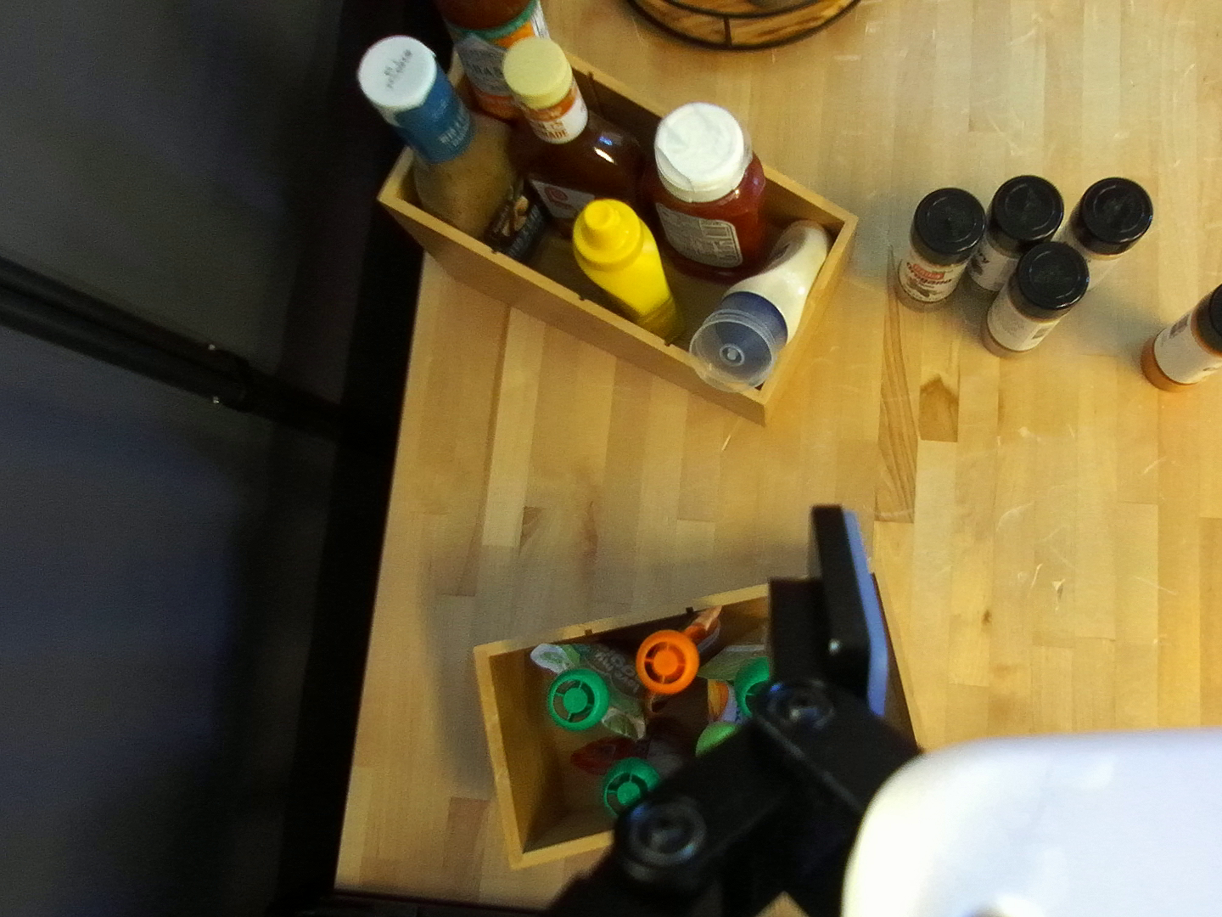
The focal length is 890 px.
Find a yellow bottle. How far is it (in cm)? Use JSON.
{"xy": [618, 255], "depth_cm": 52.3}
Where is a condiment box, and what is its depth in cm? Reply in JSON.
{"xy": [545, 288], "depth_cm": 57.2}
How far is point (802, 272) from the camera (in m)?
0.574
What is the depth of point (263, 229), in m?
0.749
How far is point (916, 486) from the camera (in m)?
0.636
